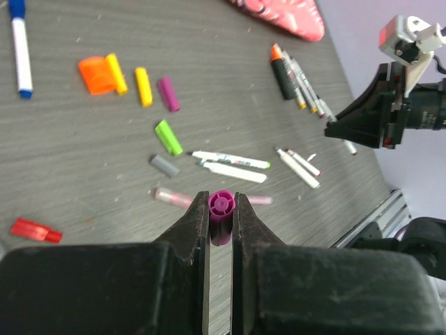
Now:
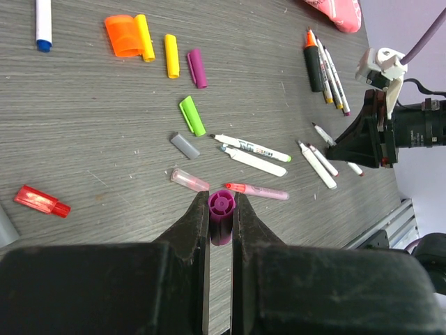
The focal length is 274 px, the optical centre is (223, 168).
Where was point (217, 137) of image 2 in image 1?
[195, 153]
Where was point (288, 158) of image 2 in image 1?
[268, 165]
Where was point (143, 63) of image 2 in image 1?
[117, 96]
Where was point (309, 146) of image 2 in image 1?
[287, 150]
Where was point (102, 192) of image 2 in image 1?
[90, 217]
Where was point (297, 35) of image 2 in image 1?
[263, 50]
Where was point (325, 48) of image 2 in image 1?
[292, 58]
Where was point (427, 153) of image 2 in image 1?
[407, 143]
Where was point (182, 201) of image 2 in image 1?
[167, 216]
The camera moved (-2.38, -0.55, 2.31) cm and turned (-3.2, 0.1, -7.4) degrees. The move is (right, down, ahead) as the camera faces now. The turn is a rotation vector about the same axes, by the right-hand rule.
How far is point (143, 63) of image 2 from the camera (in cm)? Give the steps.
Match in image 1: (117, 96)
Lens distortion: small
With the camera's turn undone = (117, 96) rotated by (3.2, -0.1, 7.4) degrees = (126, 66)
Shift in x = 126 − 143 = -17 px
Pixels from centre = 126 − 223 = -97 px
Depth = (focal length × move right − pixels from centre × move ahead) ÷ shift = (274 × (-2.38) − (-97) × 2.31) ÷ (-17) = (-652.12 − (-224.07)) ÷ (-17) = -428.05 ÷ (-17) = 25.2 cm
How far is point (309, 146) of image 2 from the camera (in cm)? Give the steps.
Match in image 1: (287, 150)
Lens distortion: small
With the camera's turn undone = (287, 150) rotated by (3.2, -0.1, 7.4) degrees = (290, 143)
Shift in x = 290 − 309 = -19 px
Pixels from centre = 290 − 223 = 67 px
Depth = (focal length × move right − pixels from centre × move ahead) ÷ shift = (274 × (-2.38) − 67 × 2.31) ÷ (-19) = (-652.12 − 154.77) ÷ (-19) = -806.89 ÷ (-19) = 42.5 cm
